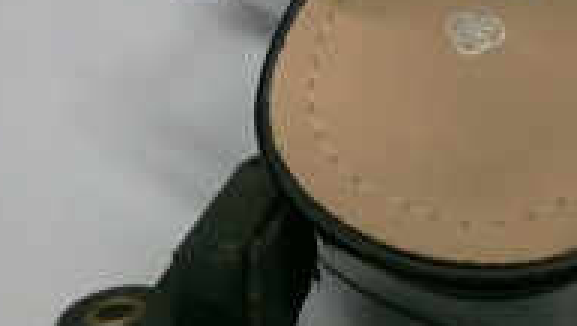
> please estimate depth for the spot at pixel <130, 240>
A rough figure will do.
14 cm
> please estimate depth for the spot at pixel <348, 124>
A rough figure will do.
8 cm
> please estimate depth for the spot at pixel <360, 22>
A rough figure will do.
8 cm
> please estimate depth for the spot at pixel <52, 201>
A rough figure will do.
14 cm
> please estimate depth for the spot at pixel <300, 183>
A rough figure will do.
7 cm
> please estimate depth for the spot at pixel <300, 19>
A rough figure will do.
9 cm
